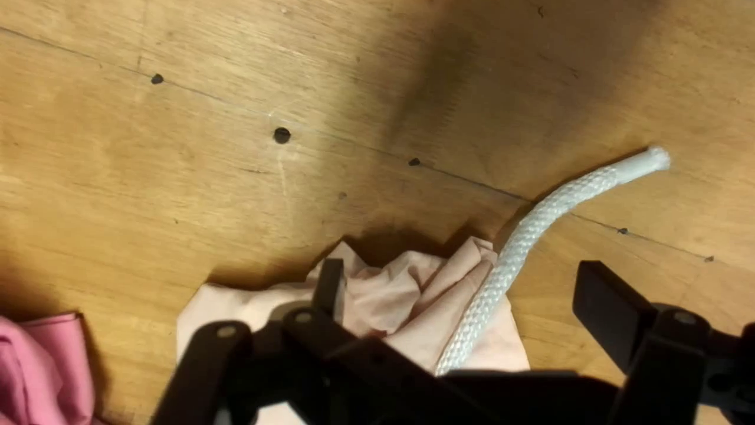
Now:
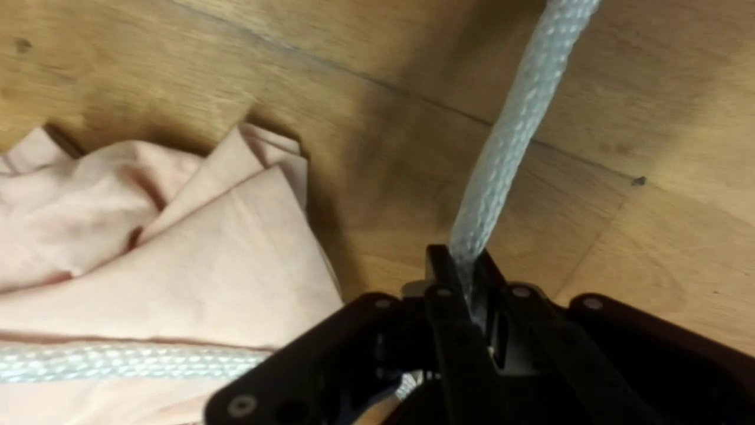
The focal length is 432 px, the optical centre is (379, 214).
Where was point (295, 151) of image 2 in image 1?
[491, 249]
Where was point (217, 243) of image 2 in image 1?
[461, 310]
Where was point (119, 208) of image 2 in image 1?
[406, 292]
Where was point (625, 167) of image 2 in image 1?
[699, 251]
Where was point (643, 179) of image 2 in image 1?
[712, 258]
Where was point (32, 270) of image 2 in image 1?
[358, 331]
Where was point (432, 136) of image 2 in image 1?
[575, 236]
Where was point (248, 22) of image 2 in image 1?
[474, 177]
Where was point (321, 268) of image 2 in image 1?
[511, 324]
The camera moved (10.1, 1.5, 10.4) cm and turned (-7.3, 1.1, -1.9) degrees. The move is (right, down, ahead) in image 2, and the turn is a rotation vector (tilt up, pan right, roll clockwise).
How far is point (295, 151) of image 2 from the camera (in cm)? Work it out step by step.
In image 1: (491, 249)
Lens distortion: small
Corrected for the turn = (491, 249) rotated by (7.3, -1.1, 1.9) degrees = (482, 197)
Parallax in x = 482 − 295 = 187 px
Pixels from centre = 482 − 379 = 103 px
Depth = (focal length × move right − pixels from centre × move ahead) ÷ parallax = (432 × 10.1 − 103 × 10.4) ÷ 187 = (4363.2 − 1071.2) ÷ 187 = 3292 ÷ 187 = 17.6 cm
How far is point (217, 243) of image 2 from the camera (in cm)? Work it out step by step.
In image 1: (461, 310)
Lens distortion: small
Corrected for the turn = (461, 310) rotated by (7.3, -1.1, 1.9) degrees = (449, 256)
Parallax in x = 449 − 217 = 232 px
Pixels from centre = 449 − 379 = 70 px
Depth = (focal length × move right − pixels from centre × move ahead) ÷ parallax = (432 × 10.1 − 70 × 10.4) ÷ 232 = (4363.2 − 728) ÷ 232 = 3635.2 ÷ 232 = 15.7 cm
